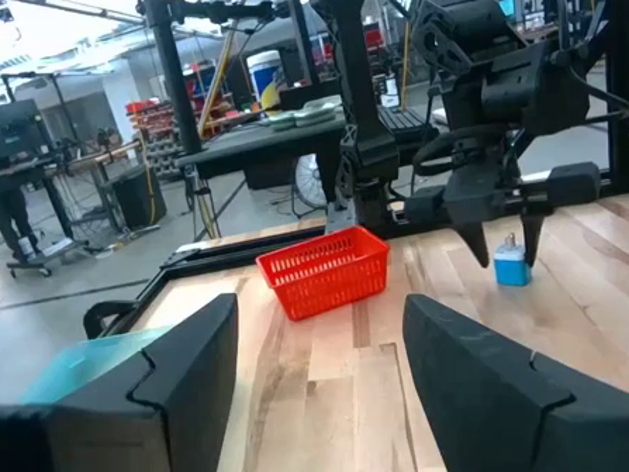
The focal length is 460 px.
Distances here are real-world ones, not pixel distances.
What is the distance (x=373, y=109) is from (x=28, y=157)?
3.678 meters

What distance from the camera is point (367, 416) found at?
397 mm

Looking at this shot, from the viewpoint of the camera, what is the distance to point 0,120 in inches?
127.70

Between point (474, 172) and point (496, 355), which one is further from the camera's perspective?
point (474, 172)

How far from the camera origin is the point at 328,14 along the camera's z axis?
2.008ft

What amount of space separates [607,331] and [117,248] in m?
4.070

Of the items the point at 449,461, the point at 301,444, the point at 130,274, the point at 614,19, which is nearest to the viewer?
the point at 449,461

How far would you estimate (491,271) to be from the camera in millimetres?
574

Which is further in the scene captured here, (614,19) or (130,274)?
(130,274)

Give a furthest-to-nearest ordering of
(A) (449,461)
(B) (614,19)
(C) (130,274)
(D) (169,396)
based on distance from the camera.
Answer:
(C) (130,274)
(B) (614,19)
(A) (449,461)
(D) (169,396)

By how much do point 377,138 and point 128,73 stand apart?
4.292 metres

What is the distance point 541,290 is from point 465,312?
8.7cm

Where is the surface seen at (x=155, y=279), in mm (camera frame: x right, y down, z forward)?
(-273, 75, 762)

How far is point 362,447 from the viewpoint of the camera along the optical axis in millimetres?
370

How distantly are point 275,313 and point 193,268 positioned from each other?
253mm

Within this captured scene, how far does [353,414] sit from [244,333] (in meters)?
0.209

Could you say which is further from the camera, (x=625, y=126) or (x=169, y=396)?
(x=625, y=126)

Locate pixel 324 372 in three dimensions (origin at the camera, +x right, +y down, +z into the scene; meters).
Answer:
(0.009, 0.137, 0.459)

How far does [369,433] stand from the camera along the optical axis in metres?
0.380

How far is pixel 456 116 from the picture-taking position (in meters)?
0.474

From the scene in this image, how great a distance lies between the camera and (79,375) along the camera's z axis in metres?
0.477

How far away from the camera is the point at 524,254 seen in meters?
0.525

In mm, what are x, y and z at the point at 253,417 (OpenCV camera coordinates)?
(-57, 169, 422)
